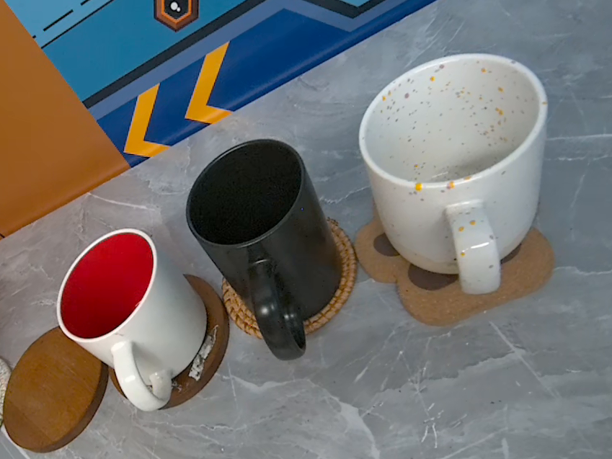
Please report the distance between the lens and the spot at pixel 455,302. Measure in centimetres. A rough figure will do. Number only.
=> 33
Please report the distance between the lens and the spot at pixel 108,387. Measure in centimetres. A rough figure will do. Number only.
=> 38
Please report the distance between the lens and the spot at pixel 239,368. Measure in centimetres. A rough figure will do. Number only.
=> 35
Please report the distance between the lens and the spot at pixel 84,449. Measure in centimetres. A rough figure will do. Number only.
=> 35
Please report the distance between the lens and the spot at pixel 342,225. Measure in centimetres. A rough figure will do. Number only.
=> 40
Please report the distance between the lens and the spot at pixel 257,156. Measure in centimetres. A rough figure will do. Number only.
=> 33
